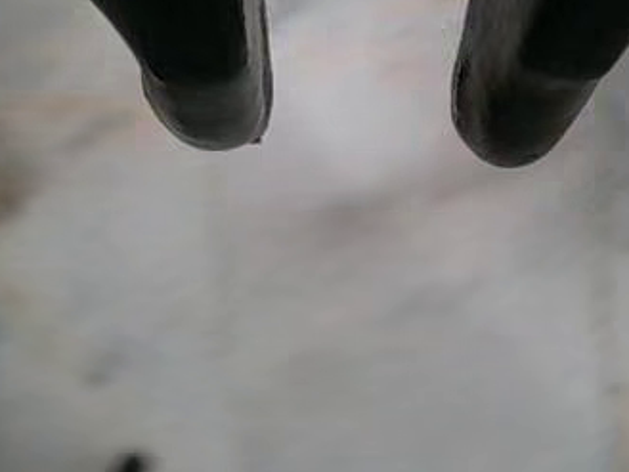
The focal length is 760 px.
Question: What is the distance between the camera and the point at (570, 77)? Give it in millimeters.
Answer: Around 73 mm.

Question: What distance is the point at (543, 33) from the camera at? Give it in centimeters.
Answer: Around 6.8 cm.

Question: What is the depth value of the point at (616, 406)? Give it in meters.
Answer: Around 0.574 m.

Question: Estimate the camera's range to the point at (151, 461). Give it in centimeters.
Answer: Around 69.2 cm.

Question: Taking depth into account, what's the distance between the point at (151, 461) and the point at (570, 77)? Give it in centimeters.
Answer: Around 67.6 cm.

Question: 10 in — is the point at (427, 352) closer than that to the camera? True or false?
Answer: False.

